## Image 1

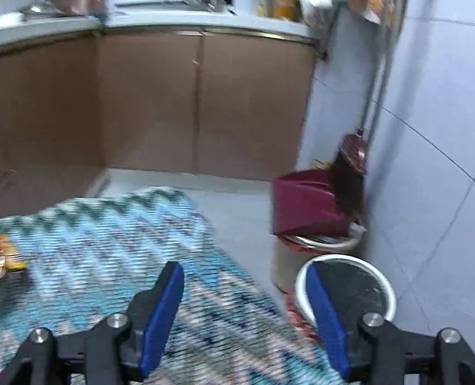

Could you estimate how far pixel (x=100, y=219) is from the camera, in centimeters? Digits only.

40.1

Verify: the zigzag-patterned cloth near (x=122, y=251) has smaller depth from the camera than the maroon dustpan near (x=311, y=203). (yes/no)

yes

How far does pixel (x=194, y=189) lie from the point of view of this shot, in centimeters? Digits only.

133.1

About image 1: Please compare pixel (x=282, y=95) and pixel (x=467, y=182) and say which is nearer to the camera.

pixel (x=467, y=182)

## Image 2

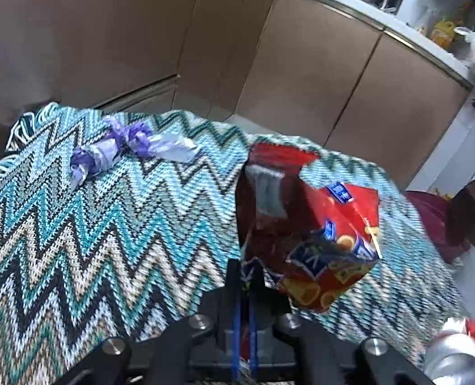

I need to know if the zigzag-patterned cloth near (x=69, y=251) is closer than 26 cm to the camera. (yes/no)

yes

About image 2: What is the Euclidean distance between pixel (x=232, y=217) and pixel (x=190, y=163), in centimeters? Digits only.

8.6

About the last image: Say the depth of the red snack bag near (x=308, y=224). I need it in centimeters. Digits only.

8.0

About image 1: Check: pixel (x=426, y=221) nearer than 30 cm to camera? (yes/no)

no

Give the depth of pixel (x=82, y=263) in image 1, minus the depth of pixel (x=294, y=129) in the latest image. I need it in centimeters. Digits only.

-91.1

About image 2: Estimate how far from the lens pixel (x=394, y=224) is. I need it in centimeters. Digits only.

36.1

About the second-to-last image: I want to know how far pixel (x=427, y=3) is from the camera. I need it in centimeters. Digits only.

45.5

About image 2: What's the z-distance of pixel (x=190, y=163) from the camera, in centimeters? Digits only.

32.1

